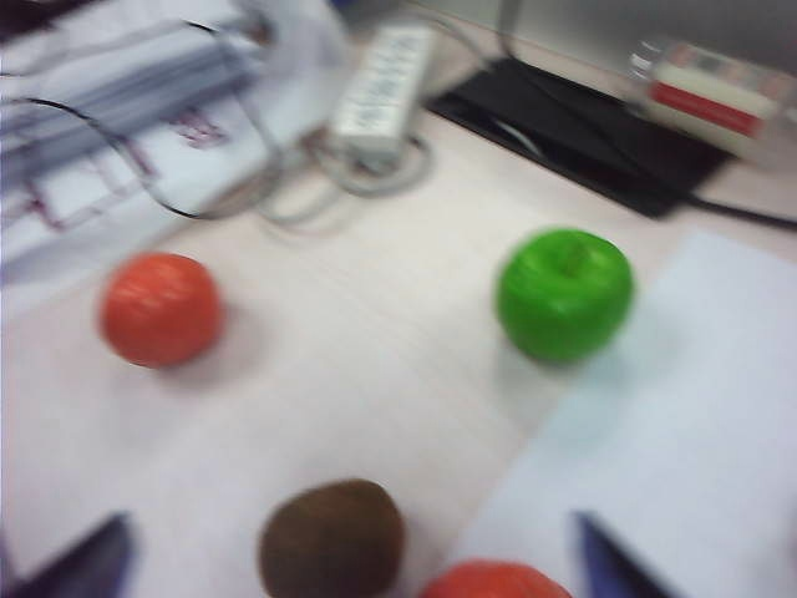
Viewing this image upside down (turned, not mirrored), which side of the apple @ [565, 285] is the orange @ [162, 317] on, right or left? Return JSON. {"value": "right"}
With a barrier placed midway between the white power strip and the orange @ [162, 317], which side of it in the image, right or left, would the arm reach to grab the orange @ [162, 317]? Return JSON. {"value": "left"}
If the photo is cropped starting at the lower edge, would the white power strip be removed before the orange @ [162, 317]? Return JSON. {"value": "no"}
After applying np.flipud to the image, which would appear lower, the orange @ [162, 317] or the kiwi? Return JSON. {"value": "the orange"}
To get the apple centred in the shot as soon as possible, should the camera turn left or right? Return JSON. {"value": "right"}
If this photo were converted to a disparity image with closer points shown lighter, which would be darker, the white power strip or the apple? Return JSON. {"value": "the white power strip"}
